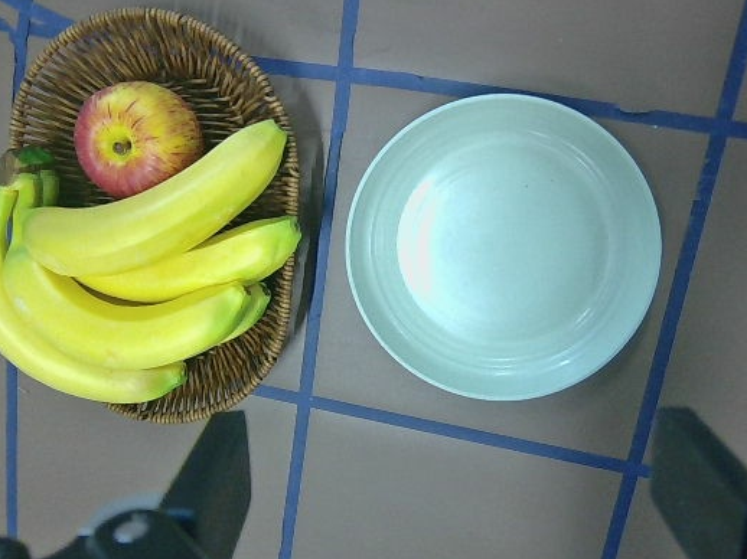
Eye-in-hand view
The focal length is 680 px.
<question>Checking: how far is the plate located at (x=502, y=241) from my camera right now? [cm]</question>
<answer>44.1</answer>
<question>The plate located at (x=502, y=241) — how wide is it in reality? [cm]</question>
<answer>19.6</answer>
